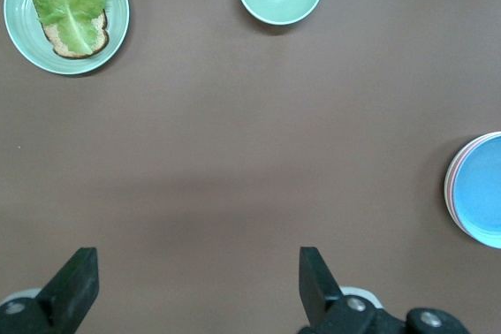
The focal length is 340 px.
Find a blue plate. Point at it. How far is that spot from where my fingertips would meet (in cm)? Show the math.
Where the fingertips would meet: pixel (199, 255), depth ≈ 16.4 cm
Blue plate: pixel (479, 191), depth ≈ 59.5 cm
Ahead = object depth - fingertip depth = 59.5 - 16.4 = 43.1 cm
Right of the fingertips ≈ 46.3 cm
Down from the fingertips ≈ 5.3 cm
Distance = sqrt(ahead^2 + right^2 + down^2) = sqrt(43.1^2 + 46.3^2 + 5.3^2) = 63.5 cm
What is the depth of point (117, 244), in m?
0.602
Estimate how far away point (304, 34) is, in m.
0.581
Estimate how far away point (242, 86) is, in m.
0.585
